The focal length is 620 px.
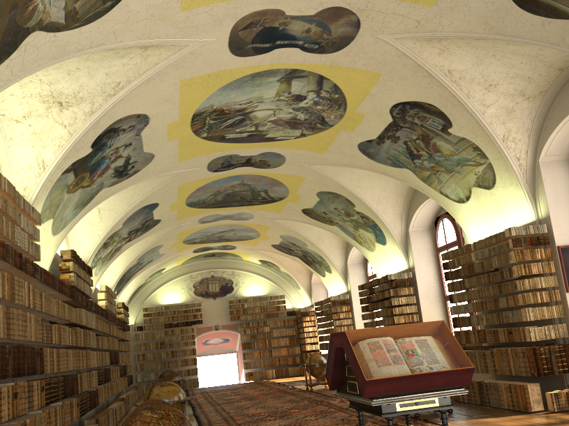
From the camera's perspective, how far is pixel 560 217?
44.7ft

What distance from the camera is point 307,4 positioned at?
34.7ft

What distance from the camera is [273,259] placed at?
1396 inches

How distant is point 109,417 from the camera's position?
17.2 m

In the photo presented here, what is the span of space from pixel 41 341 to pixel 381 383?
22.8 ft

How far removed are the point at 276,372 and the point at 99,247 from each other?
61.5 feet

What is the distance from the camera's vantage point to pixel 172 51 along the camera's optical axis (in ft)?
36.0

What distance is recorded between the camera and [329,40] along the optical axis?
11856 mm

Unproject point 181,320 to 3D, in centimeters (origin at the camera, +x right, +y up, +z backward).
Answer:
(-604, -629, -3599)

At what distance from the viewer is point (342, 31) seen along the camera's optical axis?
11564 millimetres

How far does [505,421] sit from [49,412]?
28.3ft

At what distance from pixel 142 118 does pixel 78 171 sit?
1803 millimetres

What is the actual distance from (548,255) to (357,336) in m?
7.82

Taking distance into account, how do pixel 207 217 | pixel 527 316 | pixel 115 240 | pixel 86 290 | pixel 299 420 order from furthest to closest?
pixel 207 217 > pixel 115 240 > pixel 86 290 > pixel 299 420 > pixel 527 316

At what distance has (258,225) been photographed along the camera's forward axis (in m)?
28.3

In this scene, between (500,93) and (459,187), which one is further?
(459,187)

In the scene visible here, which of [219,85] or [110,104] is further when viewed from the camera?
[219,85]

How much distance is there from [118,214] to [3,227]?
1017 centimetres

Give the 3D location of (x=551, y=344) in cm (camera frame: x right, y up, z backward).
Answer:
(573, -282, -1344)

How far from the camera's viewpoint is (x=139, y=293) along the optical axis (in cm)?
3670

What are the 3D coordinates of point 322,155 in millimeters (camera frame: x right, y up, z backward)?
(1124, 1701, -18230)

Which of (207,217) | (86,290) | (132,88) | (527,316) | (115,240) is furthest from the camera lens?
(207,217)

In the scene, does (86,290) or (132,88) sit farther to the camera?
(86,290)
